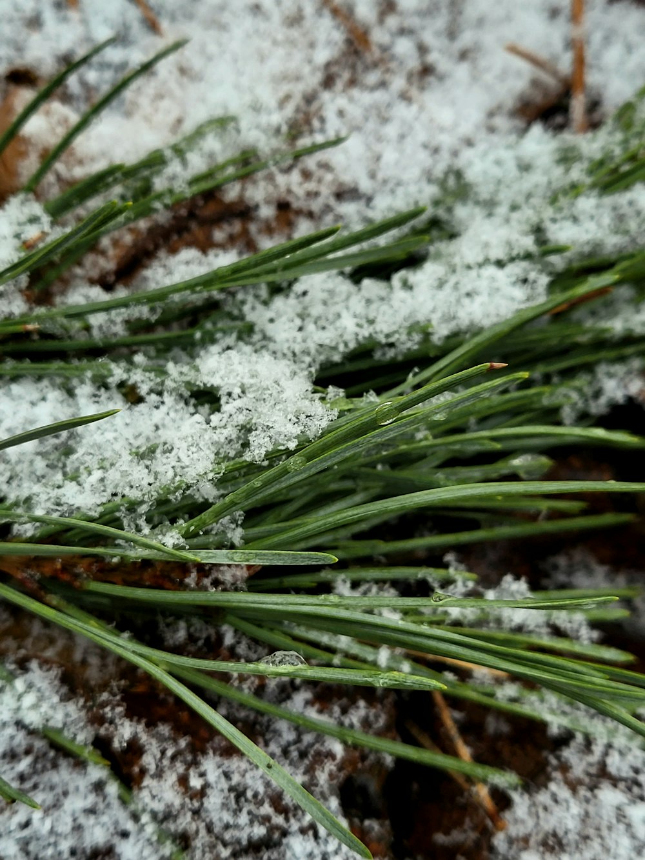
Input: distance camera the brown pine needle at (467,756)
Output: about 11.7 centimetres
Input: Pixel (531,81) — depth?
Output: about 14.9 centimetres
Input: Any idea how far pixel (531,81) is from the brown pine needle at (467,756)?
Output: about 10.0 centimetres
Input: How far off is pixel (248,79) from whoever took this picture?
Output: about 14.1 centimetres
